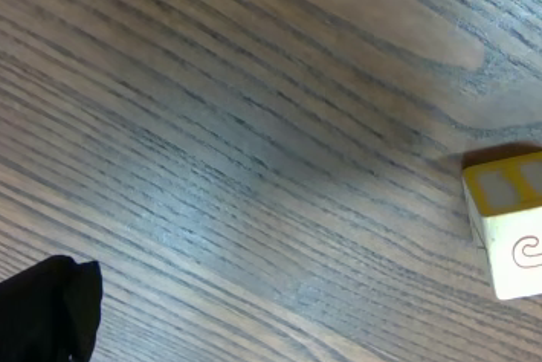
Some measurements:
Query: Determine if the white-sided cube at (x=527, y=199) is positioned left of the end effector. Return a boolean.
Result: False
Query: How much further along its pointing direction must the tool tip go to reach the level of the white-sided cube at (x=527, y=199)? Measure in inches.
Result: Roughly 1.8 in
